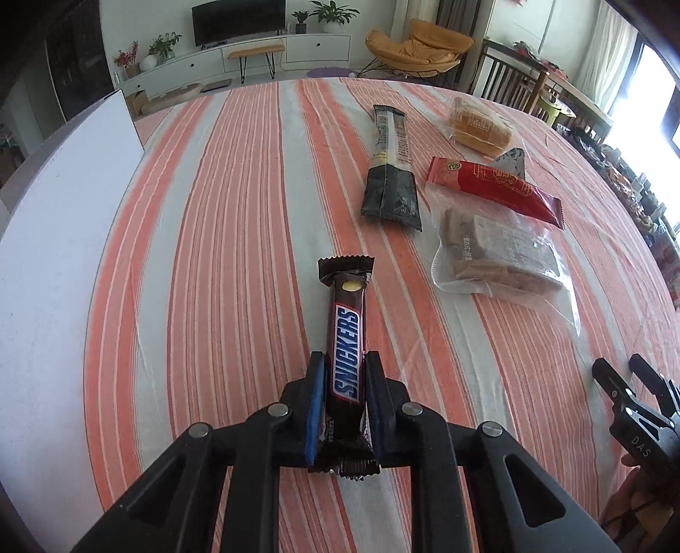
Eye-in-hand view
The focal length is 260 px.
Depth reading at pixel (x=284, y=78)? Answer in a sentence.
Pixel (x=284, y=78) appears at a camera distance of 1631 mm.
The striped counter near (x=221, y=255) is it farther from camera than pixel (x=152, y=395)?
Yes.
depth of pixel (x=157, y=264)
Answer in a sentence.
Looking through the camera, pixel (x=157, y=264) is about 149 mm away.
